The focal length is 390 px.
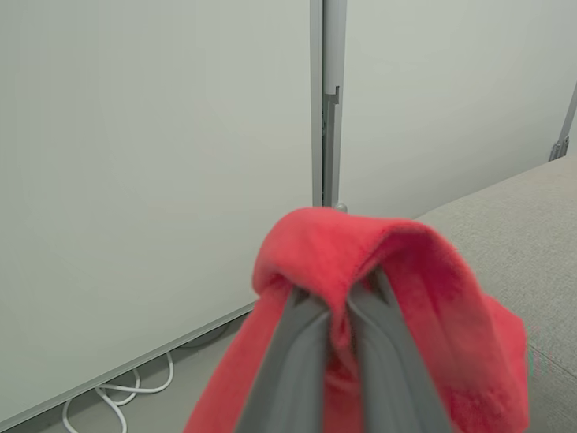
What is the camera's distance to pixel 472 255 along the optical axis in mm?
484

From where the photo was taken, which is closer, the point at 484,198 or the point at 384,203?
the point at 484,198

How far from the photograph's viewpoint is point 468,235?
1.707 feet

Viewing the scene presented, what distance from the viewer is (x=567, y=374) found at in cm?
33.7

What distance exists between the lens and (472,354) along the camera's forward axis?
89 millimetres

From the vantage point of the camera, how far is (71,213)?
0.587 metres

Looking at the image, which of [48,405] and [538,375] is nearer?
[538,375]

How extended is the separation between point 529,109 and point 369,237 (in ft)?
4.274

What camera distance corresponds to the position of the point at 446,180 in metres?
1.048

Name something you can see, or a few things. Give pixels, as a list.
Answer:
- red cloth [413,278]

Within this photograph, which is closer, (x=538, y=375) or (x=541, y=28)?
(x=538, y=375)

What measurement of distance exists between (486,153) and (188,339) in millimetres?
954

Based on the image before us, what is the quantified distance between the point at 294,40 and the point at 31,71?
0.371 metres

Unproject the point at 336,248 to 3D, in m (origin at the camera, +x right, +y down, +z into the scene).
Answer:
(0.011, 0.007, 0.084)

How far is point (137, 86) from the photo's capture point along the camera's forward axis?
564 millimetres

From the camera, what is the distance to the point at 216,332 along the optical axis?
2.907 ft

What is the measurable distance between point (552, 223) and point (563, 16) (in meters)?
0.857

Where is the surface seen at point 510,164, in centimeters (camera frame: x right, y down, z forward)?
(74.3, -17.6, 119.3)
